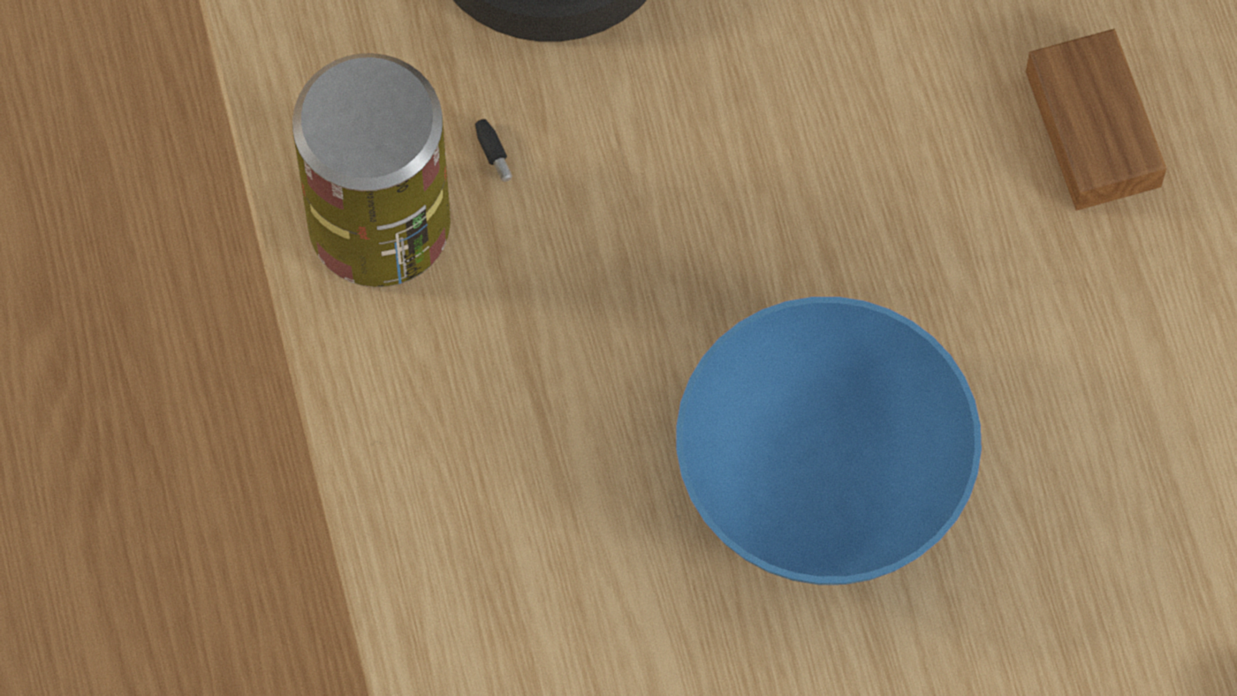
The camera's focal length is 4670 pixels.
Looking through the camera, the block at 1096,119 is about 2.16 metres away.
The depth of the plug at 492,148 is 2.17 metres.
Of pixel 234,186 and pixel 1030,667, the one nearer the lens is pixel 1030,667.
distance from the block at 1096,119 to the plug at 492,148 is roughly 0.28 metres
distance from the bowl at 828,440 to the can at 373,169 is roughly 0.25 metres
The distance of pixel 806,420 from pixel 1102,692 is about 0.18 metres.
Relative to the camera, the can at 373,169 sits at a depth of 2.04 metres.
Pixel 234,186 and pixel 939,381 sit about 1.15 metres from each other.
